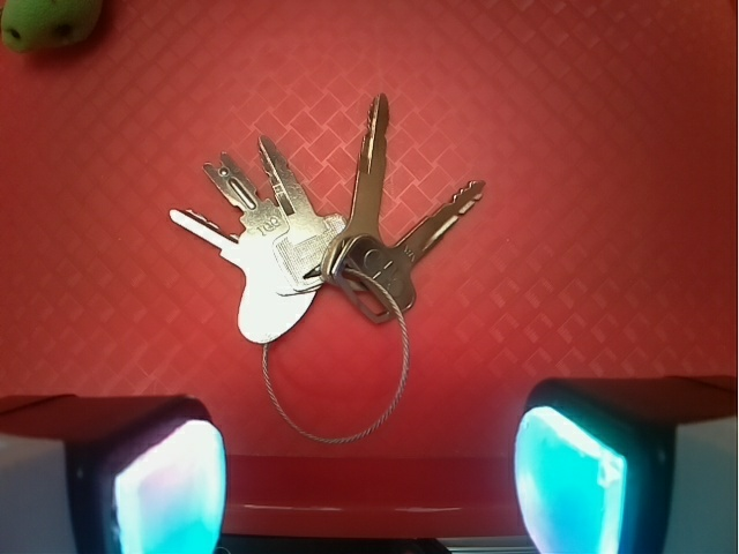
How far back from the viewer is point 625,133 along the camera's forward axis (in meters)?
0.122

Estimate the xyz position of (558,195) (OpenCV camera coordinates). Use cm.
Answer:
(6.8, -2.8, 12.2)

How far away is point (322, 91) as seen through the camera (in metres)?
0.119

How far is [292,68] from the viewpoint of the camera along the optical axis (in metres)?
0.119

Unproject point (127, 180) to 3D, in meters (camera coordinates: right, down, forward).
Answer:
(-0.072, -0.033, 0.119)

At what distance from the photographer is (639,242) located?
0.123 m

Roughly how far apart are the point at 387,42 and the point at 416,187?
0.048m

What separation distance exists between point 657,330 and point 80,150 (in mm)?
203

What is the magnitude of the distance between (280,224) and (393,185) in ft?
0.123

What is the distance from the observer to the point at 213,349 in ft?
0.397

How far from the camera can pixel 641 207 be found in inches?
4.82

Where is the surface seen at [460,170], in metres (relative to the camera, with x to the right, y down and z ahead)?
(0.035, -0.036, 0.121)

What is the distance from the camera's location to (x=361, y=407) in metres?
0.122

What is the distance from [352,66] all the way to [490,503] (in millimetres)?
142

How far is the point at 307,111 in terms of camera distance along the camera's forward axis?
0.120 meters

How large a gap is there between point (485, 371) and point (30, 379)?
6.01 inches

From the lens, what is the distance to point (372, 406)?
0.122 metres

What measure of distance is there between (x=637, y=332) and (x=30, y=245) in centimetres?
20.7
